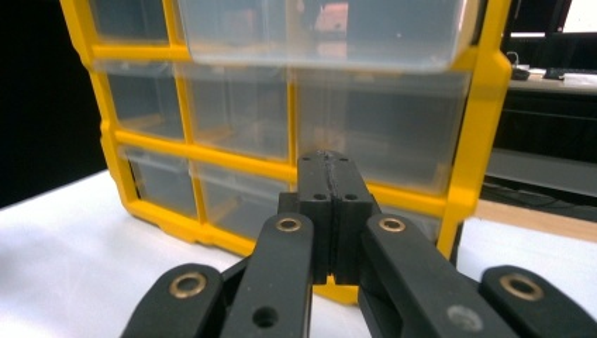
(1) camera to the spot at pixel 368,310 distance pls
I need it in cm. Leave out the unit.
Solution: 7.6
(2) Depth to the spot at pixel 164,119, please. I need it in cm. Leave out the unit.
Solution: 31.9
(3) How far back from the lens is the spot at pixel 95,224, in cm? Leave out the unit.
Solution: 39.3
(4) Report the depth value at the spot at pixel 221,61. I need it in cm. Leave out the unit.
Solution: 24.4
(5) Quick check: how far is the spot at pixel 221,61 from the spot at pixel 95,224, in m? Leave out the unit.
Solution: 0.297
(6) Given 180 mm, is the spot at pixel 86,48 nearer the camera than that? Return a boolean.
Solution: false
